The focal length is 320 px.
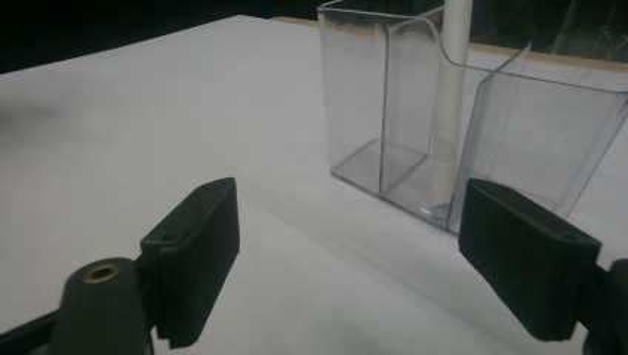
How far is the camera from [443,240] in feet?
0.539

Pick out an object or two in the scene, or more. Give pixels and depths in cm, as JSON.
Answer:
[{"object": "pen", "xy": [452, 111], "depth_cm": 13.0}, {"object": "holder", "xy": [474, 126], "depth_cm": 12.5}]

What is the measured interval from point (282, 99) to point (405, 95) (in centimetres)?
19.2

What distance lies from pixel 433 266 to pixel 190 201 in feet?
0.390

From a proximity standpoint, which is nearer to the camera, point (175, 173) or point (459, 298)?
point (459, 298)

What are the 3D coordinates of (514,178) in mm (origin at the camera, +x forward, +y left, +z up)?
(126, -79, 0)

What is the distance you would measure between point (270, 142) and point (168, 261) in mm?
198

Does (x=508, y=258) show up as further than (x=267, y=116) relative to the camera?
No

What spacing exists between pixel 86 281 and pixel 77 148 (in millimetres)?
265

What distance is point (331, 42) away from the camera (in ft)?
0.523

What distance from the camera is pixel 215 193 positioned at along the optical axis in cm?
8.3

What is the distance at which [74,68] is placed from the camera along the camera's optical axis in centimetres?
44.9

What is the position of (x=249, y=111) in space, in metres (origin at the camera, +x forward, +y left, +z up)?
(0.302, 0.060, 0.061)

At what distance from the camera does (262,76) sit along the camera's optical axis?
0.376 meters

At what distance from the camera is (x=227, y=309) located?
5.54 inches

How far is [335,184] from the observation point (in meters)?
0.206

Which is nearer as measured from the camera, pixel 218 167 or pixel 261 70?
pixel 218 167

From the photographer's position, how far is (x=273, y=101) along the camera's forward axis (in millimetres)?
317
